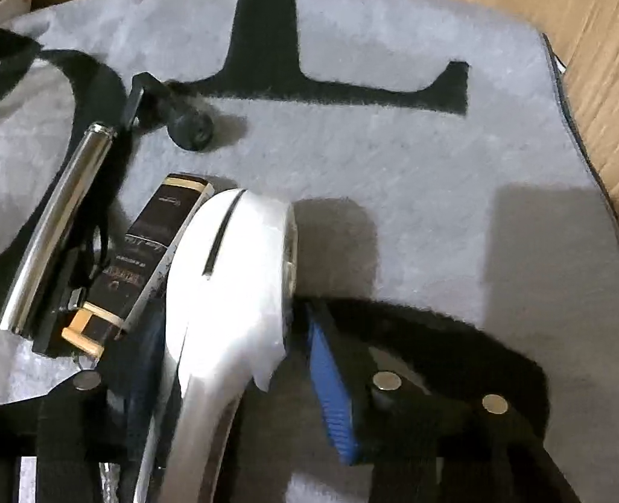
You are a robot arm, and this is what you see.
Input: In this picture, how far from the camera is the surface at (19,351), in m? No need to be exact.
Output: About 0.11 m.
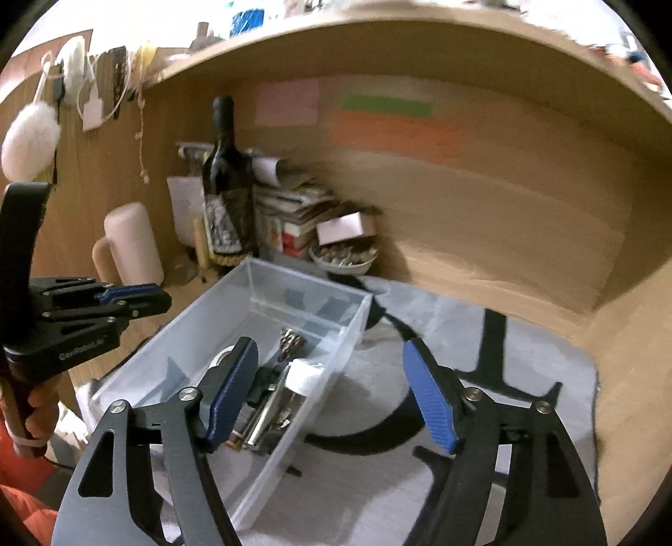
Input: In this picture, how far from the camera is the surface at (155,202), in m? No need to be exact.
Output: About 0.39 m.
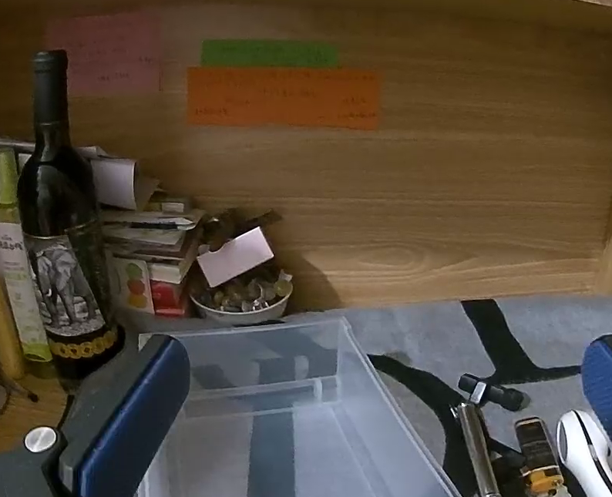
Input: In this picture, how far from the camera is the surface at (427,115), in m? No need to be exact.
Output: About 0.49 m.
